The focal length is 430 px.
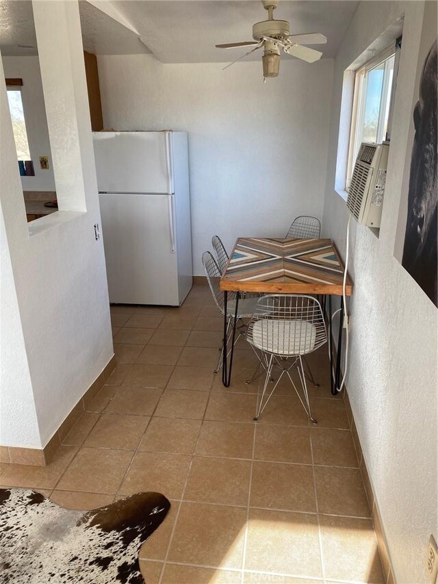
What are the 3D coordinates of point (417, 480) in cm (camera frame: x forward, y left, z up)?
(128, -59, -56)

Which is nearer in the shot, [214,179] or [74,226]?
[74,226]

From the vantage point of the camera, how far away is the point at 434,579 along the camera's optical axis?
113 cm

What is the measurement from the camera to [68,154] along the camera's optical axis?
2.48 metres

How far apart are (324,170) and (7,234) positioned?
136 inches

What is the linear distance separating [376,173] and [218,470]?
1.63 m

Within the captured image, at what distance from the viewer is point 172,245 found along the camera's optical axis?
4.09m

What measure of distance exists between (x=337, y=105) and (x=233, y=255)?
1.71 meters

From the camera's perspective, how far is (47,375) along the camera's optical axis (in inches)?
87.8

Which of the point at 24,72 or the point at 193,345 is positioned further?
the point at 24,72

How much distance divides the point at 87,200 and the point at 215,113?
234cm

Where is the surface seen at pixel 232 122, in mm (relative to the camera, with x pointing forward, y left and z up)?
(4426, -139, 1755)

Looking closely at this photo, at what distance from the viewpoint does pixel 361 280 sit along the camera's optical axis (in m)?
2.33

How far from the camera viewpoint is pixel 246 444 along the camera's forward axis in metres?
2.36

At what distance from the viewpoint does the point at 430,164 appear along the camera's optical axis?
1202 millimetres

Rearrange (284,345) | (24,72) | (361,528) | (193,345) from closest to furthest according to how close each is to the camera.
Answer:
1. (361,528)
2. (284,345)
3. (193,345)
4. (24,72)

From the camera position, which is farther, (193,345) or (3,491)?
(193,345)

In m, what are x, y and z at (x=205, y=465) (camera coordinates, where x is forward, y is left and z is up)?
(2.21, 0.07, -0.90)

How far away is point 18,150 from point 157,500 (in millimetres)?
4063

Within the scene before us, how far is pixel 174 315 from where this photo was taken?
4.14 metres

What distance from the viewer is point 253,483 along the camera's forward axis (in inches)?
82.2

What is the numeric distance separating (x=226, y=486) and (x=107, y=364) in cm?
133

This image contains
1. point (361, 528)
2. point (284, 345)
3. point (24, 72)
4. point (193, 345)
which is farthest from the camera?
point (24, 72)
